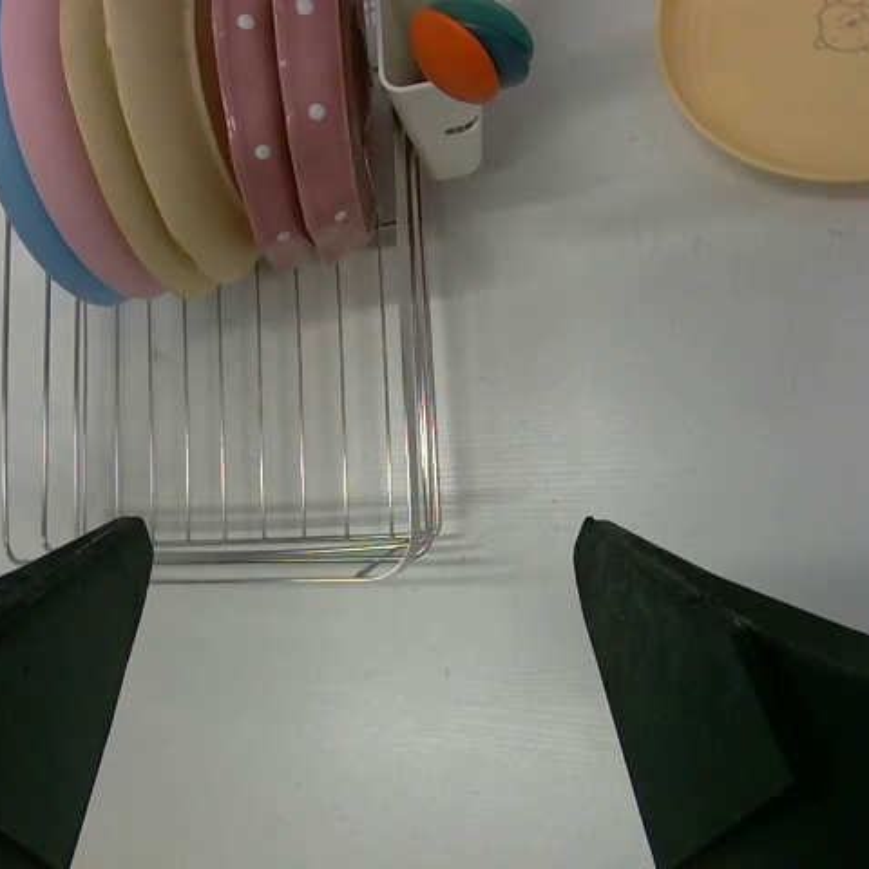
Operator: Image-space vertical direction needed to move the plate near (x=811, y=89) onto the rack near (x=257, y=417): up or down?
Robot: Down
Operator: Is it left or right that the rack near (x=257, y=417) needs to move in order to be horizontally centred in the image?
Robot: Right
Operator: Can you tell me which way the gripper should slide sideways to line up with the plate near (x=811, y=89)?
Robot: Right
